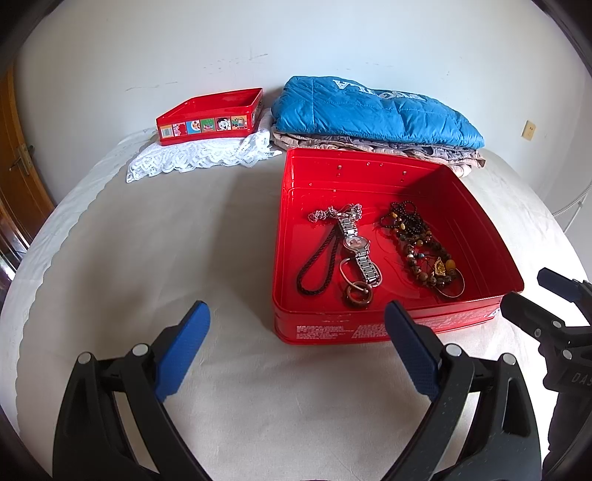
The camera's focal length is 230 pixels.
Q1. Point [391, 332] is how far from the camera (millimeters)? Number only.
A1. 99

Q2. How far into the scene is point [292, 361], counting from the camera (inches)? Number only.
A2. 6.8

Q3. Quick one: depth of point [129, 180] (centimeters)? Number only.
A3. 36.4

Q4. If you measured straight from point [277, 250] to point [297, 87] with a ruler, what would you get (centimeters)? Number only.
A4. 40.4

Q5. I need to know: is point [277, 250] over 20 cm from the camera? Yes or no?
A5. No.

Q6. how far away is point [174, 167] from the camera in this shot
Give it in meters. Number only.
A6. 0.374

